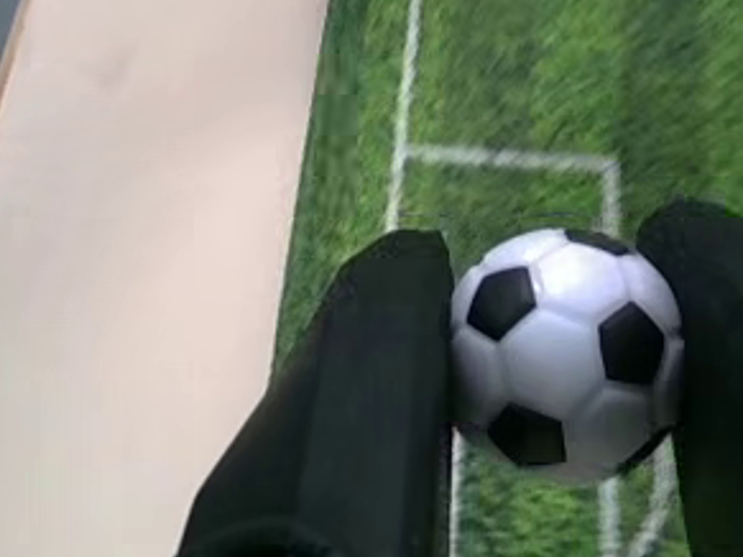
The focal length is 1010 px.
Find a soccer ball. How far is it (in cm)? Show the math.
Pixel: (565, 351)
Edge pixels: (566, 231), (566, 481)
Apparent span = 481 - 231 = 250 px
Physical span: about 2.1 cm
Depth = focal length * physical span / apparent span = 1010 * 2.1 / 250 = 8.5 cm
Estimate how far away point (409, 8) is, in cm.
15.3
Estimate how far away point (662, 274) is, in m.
0.09
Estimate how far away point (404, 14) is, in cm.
15.3
